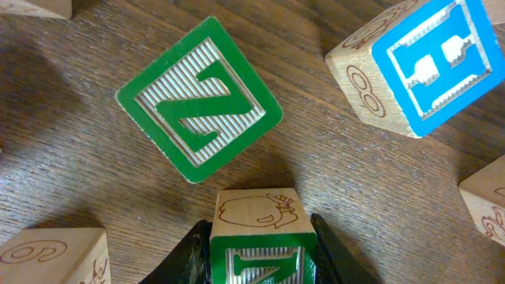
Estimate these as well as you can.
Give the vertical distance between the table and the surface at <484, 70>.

~0.031 m

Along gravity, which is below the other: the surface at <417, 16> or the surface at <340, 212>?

the surface at <340, 212>

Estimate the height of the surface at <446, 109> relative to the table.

~0.031 m

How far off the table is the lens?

~0.093 m

